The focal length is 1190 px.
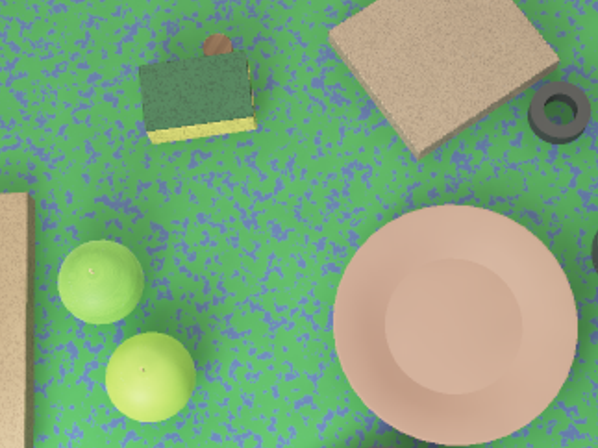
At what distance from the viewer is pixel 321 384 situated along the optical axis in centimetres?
107.6

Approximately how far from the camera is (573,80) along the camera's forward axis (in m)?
1.14

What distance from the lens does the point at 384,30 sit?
44.92 inches

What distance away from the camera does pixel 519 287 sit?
1084mm

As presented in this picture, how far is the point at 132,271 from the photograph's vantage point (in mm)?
1057
